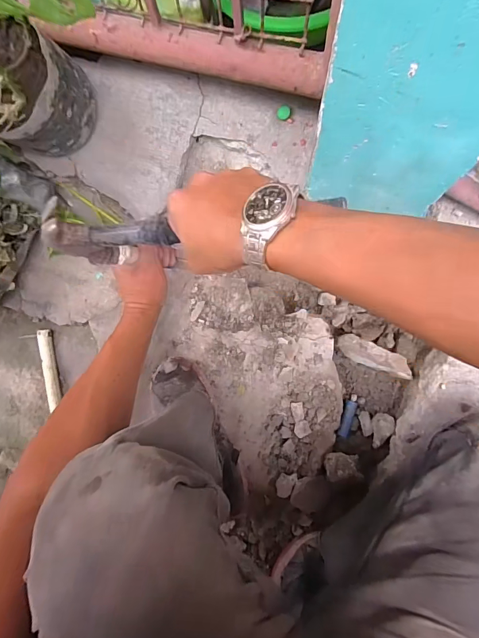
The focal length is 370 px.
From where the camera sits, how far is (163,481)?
0.24 m

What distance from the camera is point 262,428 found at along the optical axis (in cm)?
67.3

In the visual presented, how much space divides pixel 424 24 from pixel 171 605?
0.41 meters

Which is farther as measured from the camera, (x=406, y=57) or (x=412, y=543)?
(x=412, y=543)

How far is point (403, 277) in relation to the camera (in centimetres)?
20.7

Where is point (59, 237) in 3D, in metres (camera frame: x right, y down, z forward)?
(-0.168, -0.076, 0.350)

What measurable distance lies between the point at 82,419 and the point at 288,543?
48.4 cm

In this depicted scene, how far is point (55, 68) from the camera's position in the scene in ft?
1.54

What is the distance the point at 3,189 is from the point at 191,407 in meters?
0.40

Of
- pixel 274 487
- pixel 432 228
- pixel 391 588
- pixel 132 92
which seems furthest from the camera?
pixel 274 487

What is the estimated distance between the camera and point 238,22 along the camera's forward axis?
44.9cm

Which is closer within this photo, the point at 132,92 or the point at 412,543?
the point at 412,543

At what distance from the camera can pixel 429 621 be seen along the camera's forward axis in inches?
16.37

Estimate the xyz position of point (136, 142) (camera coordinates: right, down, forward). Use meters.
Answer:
(-0.165, -0.282, 0.599)

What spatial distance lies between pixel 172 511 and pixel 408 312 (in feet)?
0.60

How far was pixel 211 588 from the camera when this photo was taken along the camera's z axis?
0.25m

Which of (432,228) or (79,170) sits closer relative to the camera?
(432,228)

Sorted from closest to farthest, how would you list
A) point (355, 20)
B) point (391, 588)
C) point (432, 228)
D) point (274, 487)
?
point (432, 228) < point (355, 20) < point (391, 588) < point (274, 487)

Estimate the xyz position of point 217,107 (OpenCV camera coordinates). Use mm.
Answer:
(-34, -326, 575)

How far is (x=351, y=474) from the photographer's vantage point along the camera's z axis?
0.61 metres

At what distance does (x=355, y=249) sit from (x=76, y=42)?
0.55 metres

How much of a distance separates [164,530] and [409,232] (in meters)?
0.23

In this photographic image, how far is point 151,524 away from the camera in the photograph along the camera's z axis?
218 mm
